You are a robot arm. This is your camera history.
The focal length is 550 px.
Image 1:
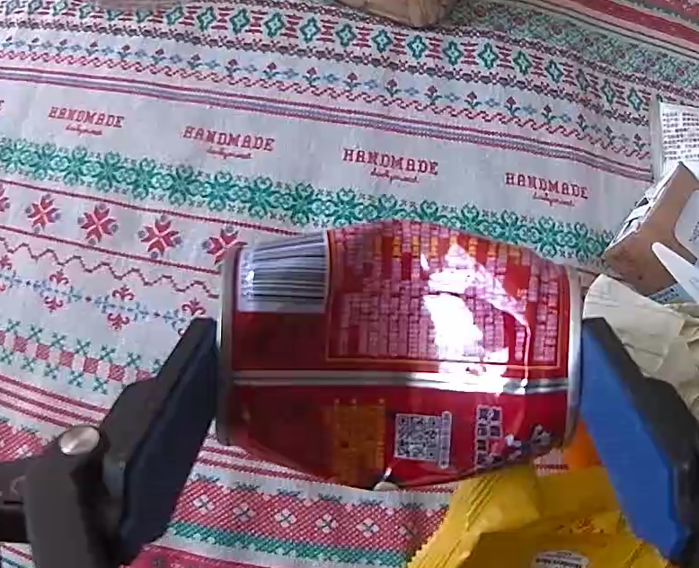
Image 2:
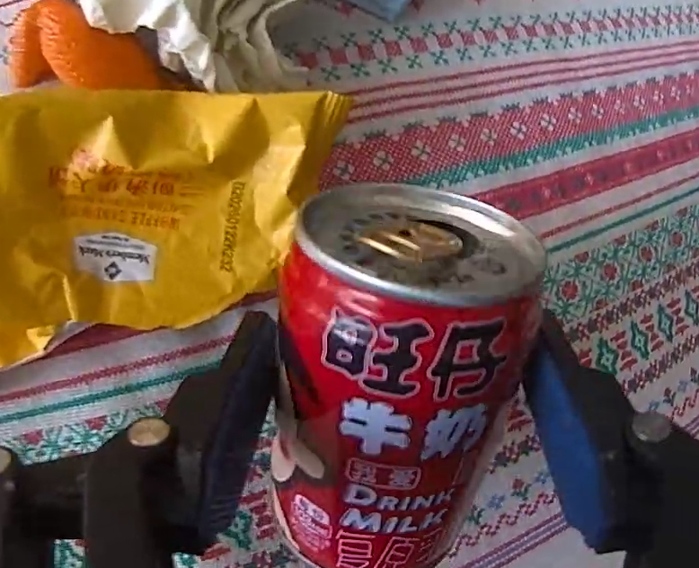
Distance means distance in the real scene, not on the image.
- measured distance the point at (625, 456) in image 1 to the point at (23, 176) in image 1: 9.7 inches
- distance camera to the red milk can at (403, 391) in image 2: 3.5 inches
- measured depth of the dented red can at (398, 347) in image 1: 4.5 inches
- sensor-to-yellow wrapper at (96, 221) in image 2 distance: 5.3 inches
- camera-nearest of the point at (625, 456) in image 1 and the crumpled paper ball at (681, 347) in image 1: the point at (625, 456) in image 1
